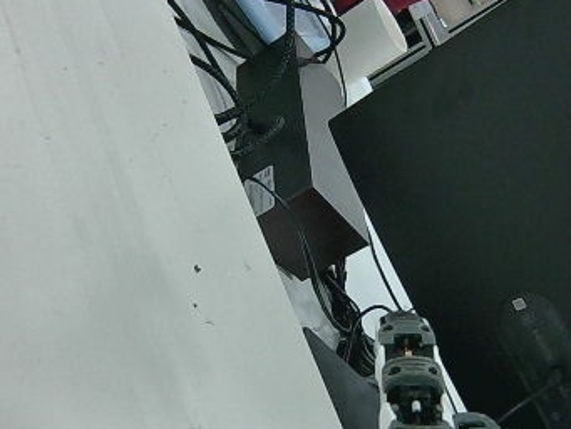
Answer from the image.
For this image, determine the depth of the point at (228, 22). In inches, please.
27.2 inches.
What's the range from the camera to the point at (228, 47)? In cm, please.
64.6 centimeters, roughly.
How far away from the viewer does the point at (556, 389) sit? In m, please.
The point at (556, 389) sits about 0.478 meters away.
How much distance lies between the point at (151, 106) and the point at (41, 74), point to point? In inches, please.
Roughly 3.0 inches.
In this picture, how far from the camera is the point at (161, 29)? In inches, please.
Roughly 18.6 inches.
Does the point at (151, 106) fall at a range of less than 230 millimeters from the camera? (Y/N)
N
